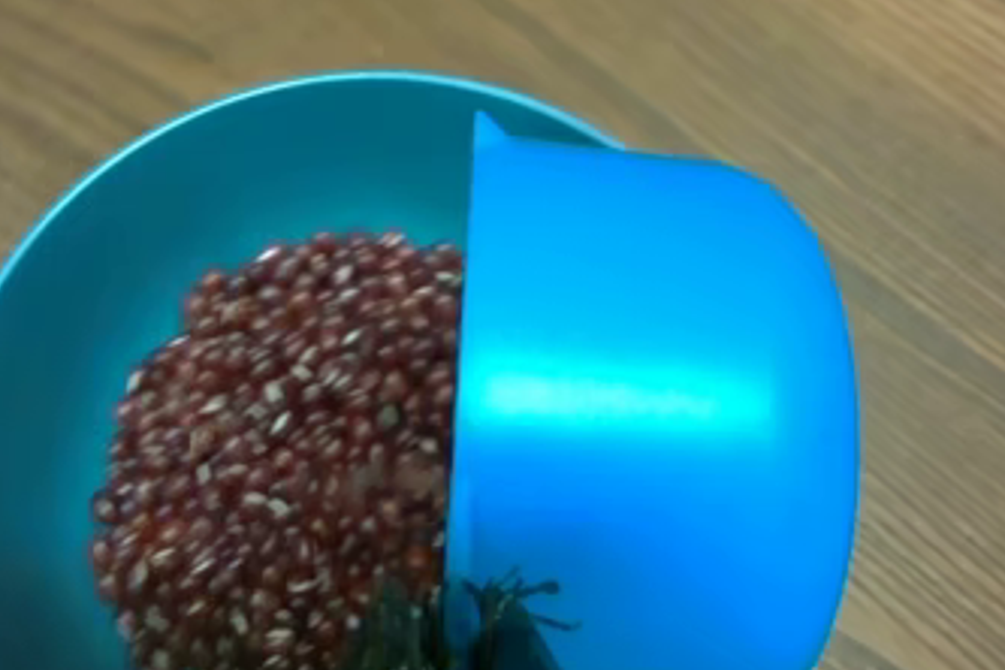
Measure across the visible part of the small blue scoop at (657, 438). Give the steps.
True span: about 4.2 cm
Edges: (458, 425), (856, 451)
Span in pixels = sqrt((856 - 458)^2 + (451 - 425)^2) = 399 px
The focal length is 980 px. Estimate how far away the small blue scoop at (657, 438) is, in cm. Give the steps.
Depth = focal length * true span / span in pixels = 980 * 4.2 / 399 = 10.3 cm
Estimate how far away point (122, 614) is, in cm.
21.6
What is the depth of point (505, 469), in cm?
9.7
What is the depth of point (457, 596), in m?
0.089
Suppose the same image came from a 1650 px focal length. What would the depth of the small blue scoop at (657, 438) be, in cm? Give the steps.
Depth = focal length * true span / span in pixels = 1650 * 4.2 / 399 = 17.4 cm
